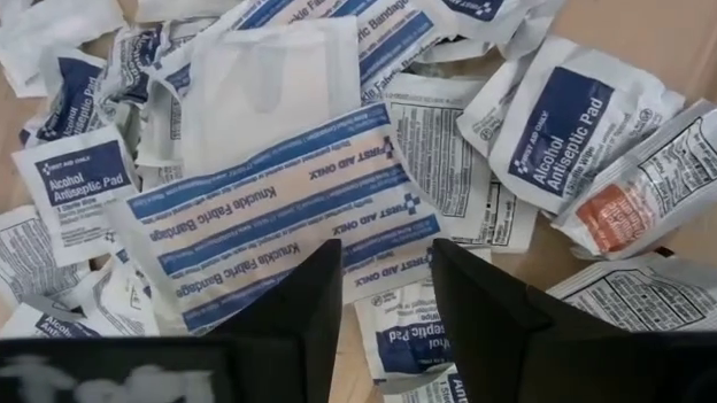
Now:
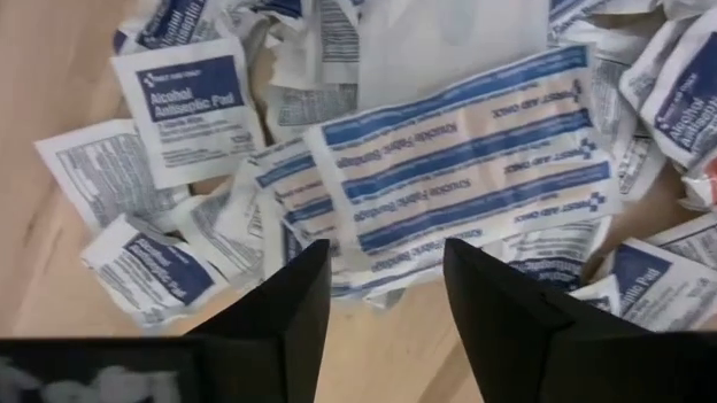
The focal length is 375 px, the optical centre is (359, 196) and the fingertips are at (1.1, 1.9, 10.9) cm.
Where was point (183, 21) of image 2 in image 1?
[79, 115]
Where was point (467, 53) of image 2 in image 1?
[277, 120]
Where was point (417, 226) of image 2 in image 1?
[248, 298]
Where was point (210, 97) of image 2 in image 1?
[102, 179]
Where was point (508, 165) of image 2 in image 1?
[336, 226]
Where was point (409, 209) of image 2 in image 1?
[238, 280]
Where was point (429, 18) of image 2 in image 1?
[241, 91]
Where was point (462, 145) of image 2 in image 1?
[284, 208]
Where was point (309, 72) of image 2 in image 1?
[156, 150]
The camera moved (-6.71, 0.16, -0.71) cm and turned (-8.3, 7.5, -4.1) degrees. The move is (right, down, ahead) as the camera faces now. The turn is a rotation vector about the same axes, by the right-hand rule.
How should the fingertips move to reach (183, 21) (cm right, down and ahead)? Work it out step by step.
Match in image 1: (79, 115)
Lens distortion: small
Without the rotation = (79, 115) rotated by (8.3, -7.5, 4.1) degrees = (-14, 16)
Shift in x = -14 - 183 = -197 px
Pixels from centre = -14 - 359 = -373 px
Depth = (focal length × move right - pixels from centre × move ahead) / shift = (375 × (-6.71) - (-373) × (-0.71)) / (-197) = (-2516.25 - 264.83) / (-197) = -2781.08 / (-197) = 14.1 cm
Right of the camera = (x - centre x) × depth / focal length = (183 - 359) × 14.1 / 375 = -6.6 cm
Down from the camera = (y - centre y) × depth / focal length = (21 - 196) × 14.1 / 375 = -6.6 cm
Offset = (right, down, depth) - fingertips = (-6.6, -6.6, 14.1) - (1.1, 1.9, 10.9) = (-7.7, -8.5, 3.2) cm
Between the fingers? no
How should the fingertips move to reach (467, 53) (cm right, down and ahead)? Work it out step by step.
Match in image 1: (277, 120)
Lens distortion: small
Without the rotation = (277, 120) rotated by (8.3, -7.5, 4.1) degrees = (227, 49)
Shift in x = 227 - 467 = -240 px
Pixels from centre = 227 - 359 = -132 px
Depth = (focal length × move right - pixels from centre × move ahead) / shift = (375 × (-6.71) - (-132) × (-0.71)) / (-240) = (-2516.25 - 93.72) / (-240) = -2609.97 / (-240) = 10.9 cm
Right of the camera = (x - centre x) × depth / focal length = (467 - 359) × 10.9 / 375 = 3.1 cm
Down from the camera = (y - centre y) × depth / focal length = (53 - 196) × 10.9 / 375 = -4.2 cm
Offset = (right, down, depth) - fingertips = (3.1, -4.2, 10.9) - (1.1, 1.9, 10.9) = (2.0, -6.1, 0.0) cm
Between the fingers? no
